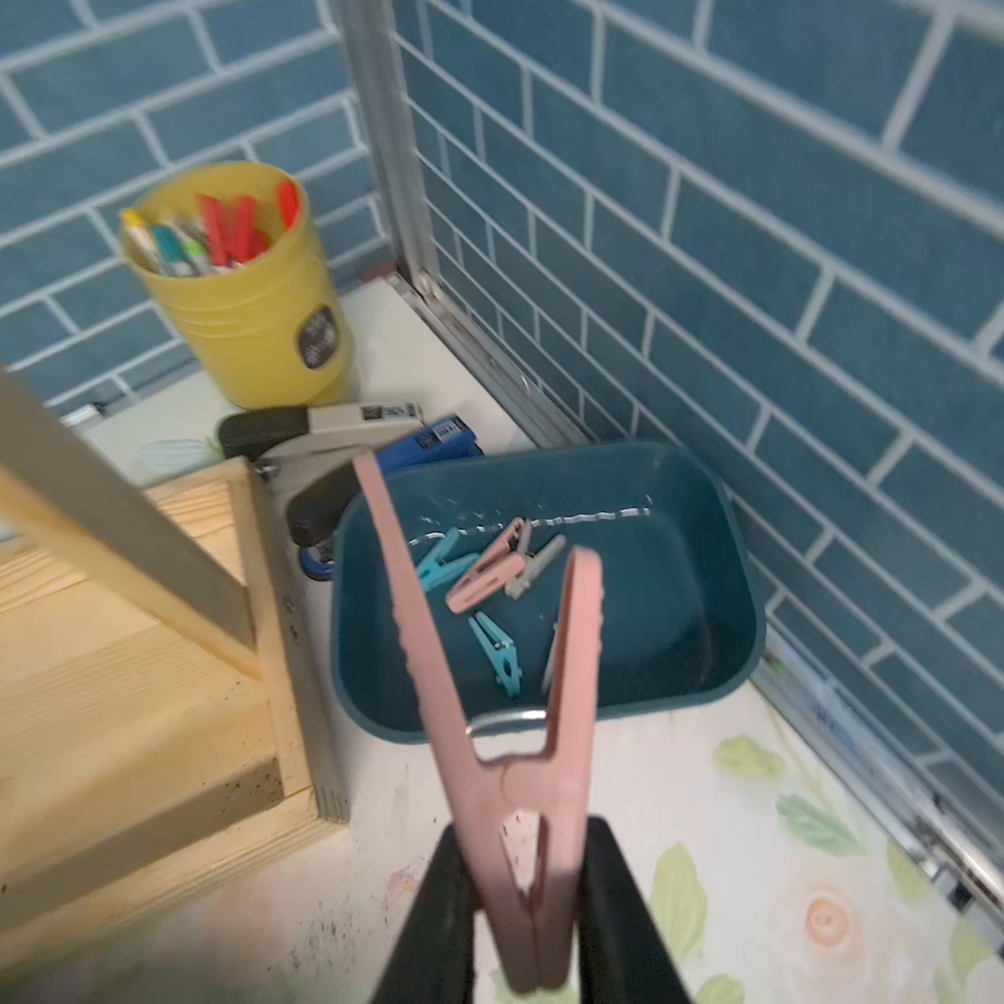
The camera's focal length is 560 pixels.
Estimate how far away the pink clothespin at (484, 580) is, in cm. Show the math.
Real span ≈ 7.8 cm
Opposite edges: (455, 612), (531, 530)
Span in the image = √((531 - 455)² + (612 - 530)²) = 112 px
Distance from the camera = focal length · real span / span in the image = 560 · 7.8 / 112 = 39.0 cm
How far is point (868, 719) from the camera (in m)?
0.36
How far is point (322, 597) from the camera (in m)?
0.41
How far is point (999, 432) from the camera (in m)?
0.22
